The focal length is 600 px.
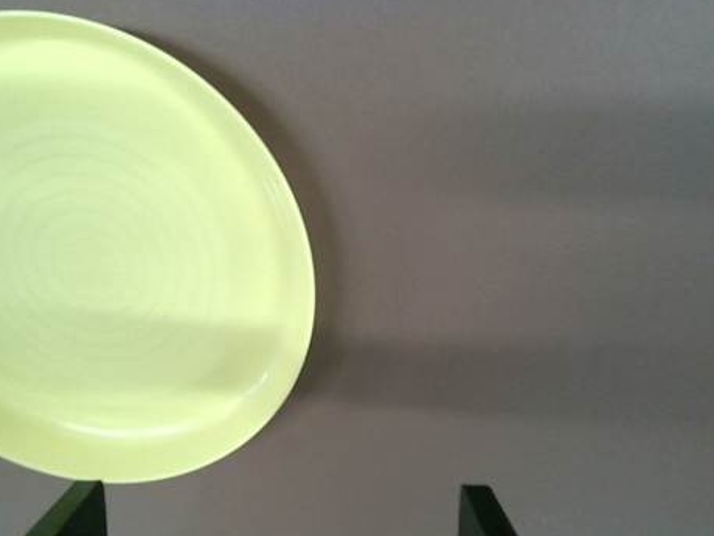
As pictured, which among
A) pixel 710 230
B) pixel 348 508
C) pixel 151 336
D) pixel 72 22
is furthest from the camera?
pixel 348 508

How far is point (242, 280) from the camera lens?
0.745ft

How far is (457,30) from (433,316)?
102 millimetres

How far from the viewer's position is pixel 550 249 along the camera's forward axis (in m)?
0.222

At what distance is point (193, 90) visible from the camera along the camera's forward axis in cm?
19.7

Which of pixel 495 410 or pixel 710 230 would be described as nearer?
pixel 710 230

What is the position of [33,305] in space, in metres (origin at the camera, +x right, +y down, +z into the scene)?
(-0.131, 0.015, 0.236)

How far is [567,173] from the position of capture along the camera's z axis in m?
0.212

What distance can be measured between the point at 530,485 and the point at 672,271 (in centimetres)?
10.9

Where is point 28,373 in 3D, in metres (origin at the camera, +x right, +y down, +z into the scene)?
(-0.140, 0.045, 0.248)

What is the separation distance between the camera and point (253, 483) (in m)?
0.268

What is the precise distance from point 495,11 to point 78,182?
6.16 inches

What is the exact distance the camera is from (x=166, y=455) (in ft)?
0.834

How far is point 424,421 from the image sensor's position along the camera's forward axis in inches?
9.93

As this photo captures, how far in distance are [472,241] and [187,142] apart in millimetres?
108

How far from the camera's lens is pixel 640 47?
0.196 meters

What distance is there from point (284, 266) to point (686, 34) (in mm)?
153

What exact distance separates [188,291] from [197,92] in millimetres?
76

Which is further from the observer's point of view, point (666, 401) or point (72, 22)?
point (666, 401)

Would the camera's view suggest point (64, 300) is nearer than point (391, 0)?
No

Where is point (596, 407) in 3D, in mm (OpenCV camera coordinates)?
(97, 57, 247)

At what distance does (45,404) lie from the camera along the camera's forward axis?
0.831ft

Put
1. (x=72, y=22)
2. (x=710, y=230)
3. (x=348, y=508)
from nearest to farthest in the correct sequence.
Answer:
(x=72, y=22)
(x=710, y=230)
(x=348, y=508)
